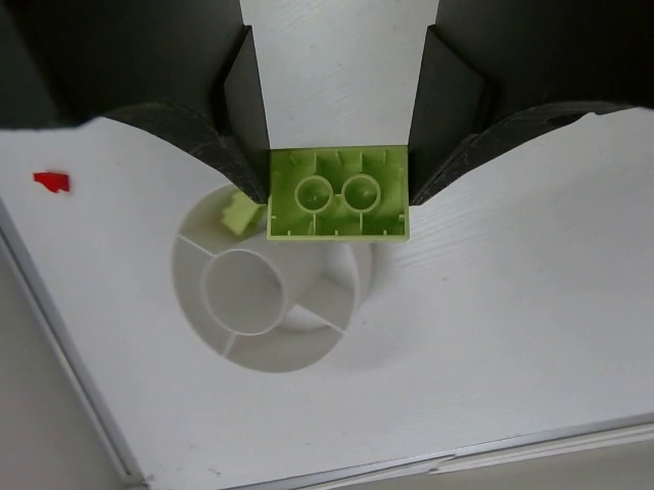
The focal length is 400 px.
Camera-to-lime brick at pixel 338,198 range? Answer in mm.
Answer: 140 mm
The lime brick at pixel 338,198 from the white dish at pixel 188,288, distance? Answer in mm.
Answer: 221 mm
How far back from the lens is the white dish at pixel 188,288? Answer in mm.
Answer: 321 mm
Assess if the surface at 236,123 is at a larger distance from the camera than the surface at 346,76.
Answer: no
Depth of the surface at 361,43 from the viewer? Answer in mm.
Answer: 326 mm
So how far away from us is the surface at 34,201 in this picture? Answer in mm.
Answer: 457 mm
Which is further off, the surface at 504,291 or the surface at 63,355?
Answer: the surface at 63,355
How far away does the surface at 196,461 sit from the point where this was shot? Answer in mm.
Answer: 476 mm
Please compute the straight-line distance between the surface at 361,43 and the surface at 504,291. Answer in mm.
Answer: 239 mm
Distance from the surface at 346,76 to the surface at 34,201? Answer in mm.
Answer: 386 mm
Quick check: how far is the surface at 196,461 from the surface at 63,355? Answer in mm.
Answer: 218 mm
